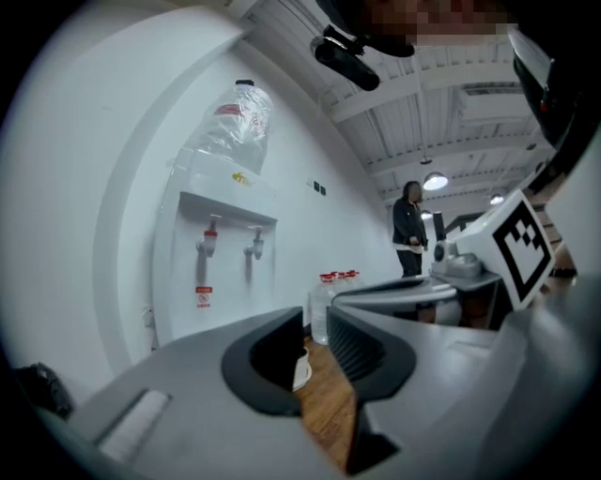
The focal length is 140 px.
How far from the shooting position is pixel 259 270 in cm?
35.0

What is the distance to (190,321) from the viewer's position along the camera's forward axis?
0.667ft

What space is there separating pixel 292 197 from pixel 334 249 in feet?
2.370

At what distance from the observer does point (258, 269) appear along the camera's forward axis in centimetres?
34.9

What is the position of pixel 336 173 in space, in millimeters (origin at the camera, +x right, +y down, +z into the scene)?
(450, -858, 1754)

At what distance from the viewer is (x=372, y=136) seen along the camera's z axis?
82.07 inches

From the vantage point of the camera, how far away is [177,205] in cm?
19.5

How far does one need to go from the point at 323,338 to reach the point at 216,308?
865 millimetres

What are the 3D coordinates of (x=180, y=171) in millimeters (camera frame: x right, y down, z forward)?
(-222, -123, 196)

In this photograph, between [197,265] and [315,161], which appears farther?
[315,161]

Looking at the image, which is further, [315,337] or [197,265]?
[315,337]

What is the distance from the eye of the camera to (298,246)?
3.450ft

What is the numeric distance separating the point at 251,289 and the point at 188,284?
145mm

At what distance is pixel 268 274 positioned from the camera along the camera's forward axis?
1.184 feet

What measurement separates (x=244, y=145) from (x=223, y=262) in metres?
0.336

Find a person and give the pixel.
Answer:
(410, 230)

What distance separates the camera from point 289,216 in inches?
40.35

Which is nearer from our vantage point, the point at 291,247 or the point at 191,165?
the point at 191,165
